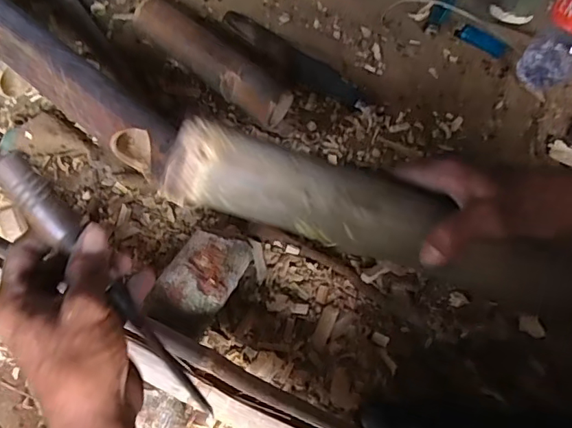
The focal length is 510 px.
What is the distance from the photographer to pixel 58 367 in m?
0.260

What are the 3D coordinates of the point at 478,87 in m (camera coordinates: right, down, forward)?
(0.267, -0.177, 0.787)

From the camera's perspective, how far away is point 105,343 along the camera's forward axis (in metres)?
0.274

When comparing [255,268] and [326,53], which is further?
[326,53]

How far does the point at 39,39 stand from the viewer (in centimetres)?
58.3

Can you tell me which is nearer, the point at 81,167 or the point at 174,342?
the point at 174,342

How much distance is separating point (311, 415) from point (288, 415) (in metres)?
0.021

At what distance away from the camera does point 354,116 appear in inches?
29.06

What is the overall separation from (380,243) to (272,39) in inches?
18.85

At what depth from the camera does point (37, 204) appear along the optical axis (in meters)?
0.319

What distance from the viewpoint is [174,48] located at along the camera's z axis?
2.387 feet

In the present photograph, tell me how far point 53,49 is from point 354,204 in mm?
406

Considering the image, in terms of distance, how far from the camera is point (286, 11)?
81.9 centimetres

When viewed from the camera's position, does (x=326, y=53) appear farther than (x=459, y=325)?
Yes

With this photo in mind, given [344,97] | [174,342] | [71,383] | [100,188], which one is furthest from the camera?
[344,97]

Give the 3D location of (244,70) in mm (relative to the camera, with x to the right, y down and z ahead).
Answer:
(-56, -185, 679)

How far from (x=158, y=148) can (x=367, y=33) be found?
423 millimetres

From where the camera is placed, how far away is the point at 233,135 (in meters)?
0.397

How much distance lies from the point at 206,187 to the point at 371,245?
0.459 feet

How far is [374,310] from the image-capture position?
60.3cm

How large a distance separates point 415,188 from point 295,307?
0.211m

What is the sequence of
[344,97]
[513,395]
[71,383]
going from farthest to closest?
[344,97]
[513,395]
[71,383]

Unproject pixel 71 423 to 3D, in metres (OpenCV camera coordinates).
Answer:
(-0.112, 0.110, 0.251)
